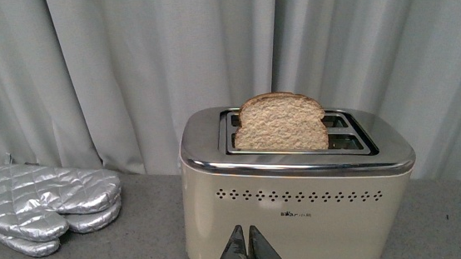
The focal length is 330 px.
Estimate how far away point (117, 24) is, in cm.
51.8
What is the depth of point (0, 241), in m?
0.48
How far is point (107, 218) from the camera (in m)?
0.51
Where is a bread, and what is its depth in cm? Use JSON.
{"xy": [283, 122], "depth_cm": 35.4}
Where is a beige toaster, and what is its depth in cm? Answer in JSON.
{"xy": [296, 197], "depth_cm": 33.7}
